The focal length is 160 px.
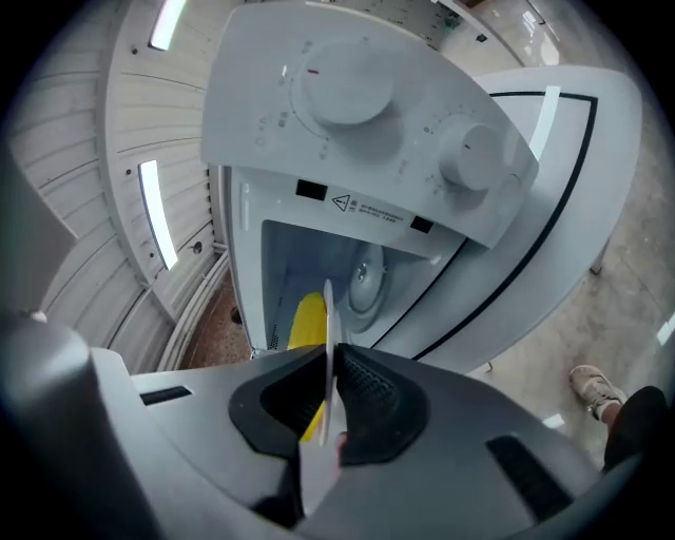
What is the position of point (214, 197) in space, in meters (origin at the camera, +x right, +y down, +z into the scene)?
(-2.301, -1.327, 2.412)

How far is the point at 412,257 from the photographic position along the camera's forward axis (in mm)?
216

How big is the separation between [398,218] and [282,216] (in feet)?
0.341

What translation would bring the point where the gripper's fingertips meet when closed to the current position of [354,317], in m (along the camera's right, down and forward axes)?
(0.046, 0.058, 0.240)

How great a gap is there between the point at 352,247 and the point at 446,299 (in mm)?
271

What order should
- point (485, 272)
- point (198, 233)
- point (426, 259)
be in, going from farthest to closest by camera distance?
point (198, 233) > point (426, 259) > point (485, 272)

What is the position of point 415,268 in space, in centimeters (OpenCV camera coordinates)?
(11.0, 0.0, 21.4)

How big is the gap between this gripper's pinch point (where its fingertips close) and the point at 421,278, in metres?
0.164

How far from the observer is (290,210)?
0.423 feet

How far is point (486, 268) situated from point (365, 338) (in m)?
0.248

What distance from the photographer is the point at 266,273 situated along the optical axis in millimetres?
194

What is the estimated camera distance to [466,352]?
0.505ft

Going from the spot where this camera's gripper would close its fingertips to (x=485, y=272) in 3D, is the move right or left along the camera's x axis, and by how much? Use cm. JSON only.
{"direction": "right", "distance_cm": 17.5}

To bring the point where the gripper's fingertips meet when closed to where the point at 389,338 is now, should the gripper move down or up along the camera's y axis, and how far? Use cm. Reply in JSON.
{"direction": "down", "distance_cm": 8.1}

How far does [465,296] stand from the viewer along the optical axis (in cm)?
16.4

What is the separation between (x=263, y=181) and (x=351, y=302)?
333 mm

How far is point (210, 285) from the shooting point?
2.464 m

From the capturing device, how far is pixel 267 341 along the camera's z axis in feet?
0.901

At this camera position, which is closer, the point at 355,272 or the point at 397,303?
the point at 397,303

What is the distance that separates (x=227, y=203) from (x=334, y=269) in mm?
358

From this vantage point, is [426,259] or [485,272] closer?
[485,272]

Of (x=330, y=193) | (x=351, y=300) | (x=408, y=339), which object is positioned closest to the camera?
(x=330, y=193)

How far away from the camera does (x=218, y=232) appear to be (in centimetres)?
287.5

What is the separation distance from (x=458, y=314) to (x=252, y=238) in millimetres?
253

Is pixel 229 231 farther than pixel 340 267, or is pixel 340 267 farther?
pixel 340 267

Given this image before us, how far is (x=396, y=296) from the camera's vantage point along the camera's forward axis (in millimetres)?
247

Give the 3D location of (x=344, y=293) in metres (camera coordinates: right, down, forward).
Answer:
(0.019, 0.071, 0.447)
